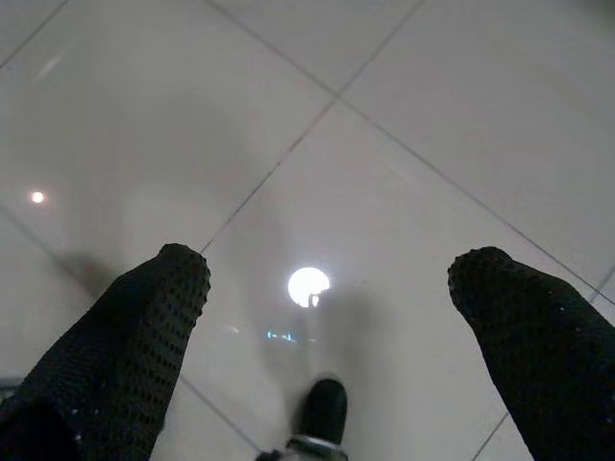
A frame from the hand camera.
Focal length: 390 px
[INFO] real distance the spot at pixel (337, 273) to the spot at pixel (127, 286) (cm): 56.6
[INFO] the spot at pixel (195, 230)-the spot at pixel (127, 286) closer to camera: spot at pixel (127, 286)
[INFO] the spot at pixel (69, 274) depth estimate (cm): 66.3
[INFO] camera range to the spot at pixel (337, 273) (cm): 63.1
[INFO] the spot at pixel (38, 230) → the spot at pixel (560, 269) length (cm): 90.6
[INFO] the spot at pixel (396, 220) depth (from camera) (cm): 64.5
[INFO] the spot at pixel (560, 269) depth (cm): 62.1
